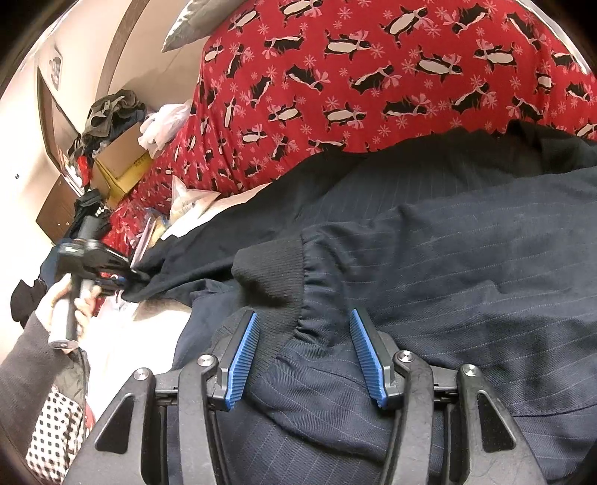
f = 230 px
For this image, determine the depth of point 282,248. I need it in millimetres. Return JSON. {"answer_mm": 134}
Which is closest to the camera between point 200,213 and point 394,131? Return JSON. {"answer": "point 394,131"}
Say whether point 108,176 is located less than 1000 millimeters from the camera that shot this. Return JSON. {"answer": true}
Looking at this photo, what's the depth of point 283,404 (millimetres)? Return JSON. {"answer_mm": 86}
